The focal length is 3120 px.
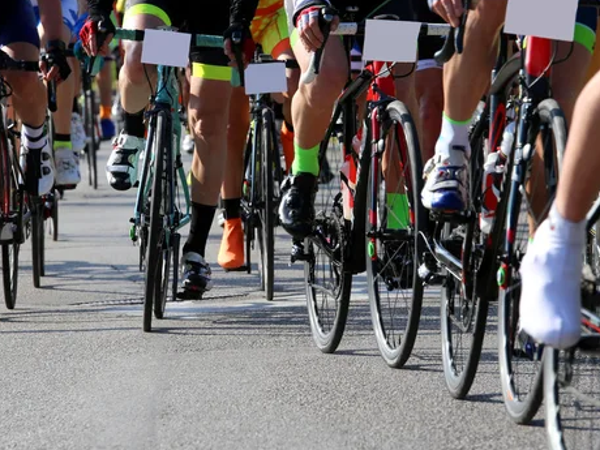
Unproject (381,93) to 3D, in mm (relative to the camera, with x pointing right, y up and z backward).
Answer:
(299, 484, -11456)

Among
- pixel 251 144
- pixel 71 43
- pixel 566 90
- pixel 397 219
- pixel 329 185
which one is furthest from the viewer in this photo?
pixel 71 43

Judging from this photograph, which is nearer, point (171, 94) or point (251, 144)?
point (171, 94)

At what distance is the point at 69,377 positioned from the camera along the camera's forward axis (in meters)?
11.5

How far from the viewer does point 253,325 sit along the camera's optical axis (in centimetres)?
1383

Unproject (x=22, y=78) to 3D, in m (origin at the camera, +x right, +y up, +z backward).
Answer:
(-1.38, 0.73, -15.56)

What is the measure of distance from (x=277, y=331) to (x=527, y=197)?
4.69m

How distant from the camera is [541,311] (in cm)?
753

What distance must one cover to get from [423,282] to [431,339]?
6.66ft

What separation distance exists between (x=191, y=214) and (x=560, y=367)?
674 cm

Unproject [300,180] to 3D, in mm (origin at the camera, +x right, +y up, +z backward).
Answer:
(3, 177, -12446)

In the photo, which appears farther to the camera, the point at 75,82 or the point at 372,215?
the point at 75,82

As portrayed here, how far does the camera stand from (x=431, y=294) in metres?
15.5

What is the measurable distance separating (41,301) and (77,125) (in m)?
6.55

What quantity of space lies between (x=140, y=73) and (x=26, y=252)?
6100 mm

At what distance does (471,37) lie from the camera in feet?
33.3

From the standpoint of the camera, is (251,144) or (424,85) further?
(251,144)

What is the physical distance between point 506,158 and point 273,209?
659cm

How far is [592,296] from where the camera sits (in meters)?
7.71

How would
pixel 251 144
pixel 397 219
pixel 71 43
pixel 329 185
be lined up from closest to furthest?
1. pixel 397 219
2. pixel 329 185
3. pixel 251 144
4. pixel 71 43

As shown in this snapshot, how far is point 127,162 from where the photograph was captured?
14667 mm

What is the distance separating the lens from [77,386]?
1113 cm

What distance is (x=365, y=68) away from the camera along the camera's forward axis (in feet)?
38.7
